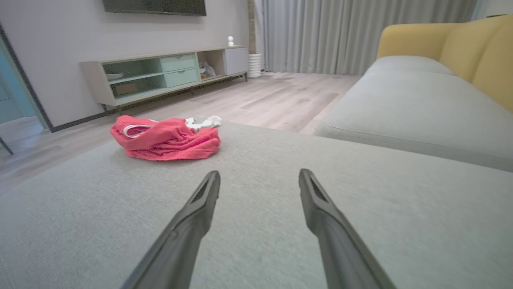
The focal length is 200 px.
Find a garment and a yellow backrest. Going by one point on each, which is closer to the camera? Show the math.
Garment: pixel (166, 139), depth ≈ 35.6 cm
Yellow backrest: pixel (461, 39), depth ≈ 139.2 cm
Depths: 35.6 < 139.2
Answer: garment
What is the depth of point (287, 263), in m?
0.185
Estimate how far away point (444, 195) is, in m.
0.241
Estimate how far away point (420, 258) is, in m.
0.175
